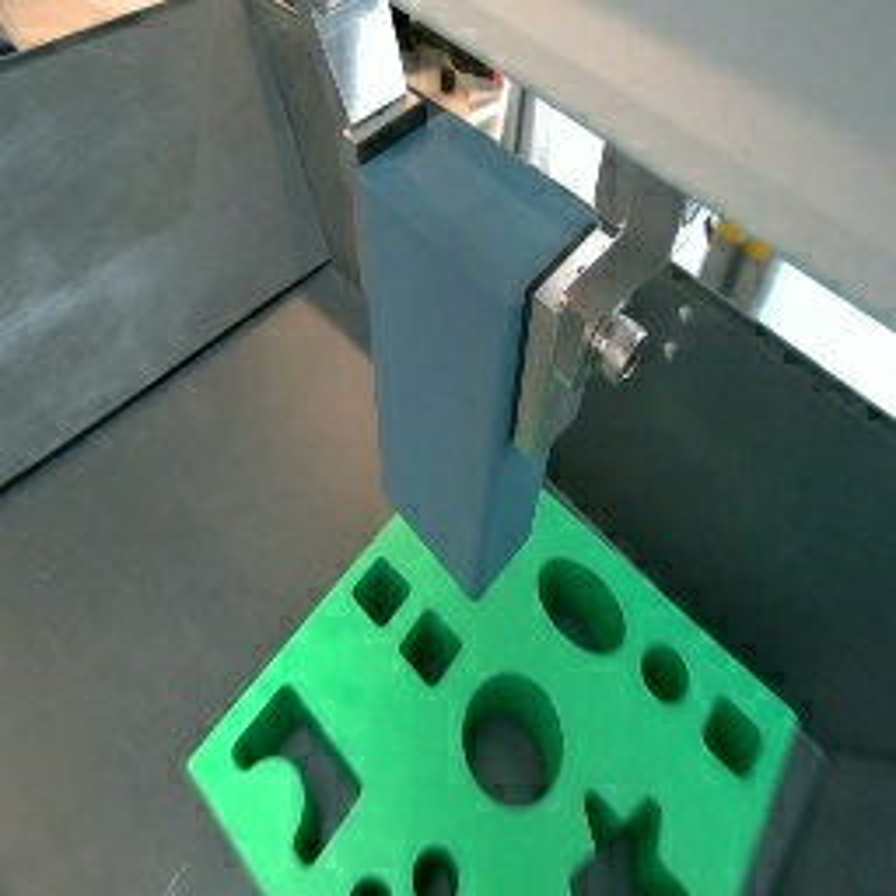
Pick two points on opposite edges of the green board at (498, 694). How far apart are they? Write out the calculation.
Actual span ≈ 28.5 cm
Opposite edges: (246, 694), (771, 694)
Apparent span = 771 - 246 = 525 px
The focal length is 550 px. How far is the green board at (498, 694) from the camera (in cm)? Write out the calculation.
Distance from the camera = focal length * actual span / apparent span = 550 * 28.5 / 525 = 29.9 cm
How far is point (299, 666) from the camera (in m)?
0.30
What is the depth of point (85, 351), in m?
0.43
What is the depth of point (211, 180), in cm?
48.6
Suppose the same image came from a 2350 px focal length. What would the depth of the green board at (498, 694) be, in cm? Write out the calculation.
Distance from the camera = focal length * actual span / apparent span = 2350 * 28.5 / 525 = 127.6 cm
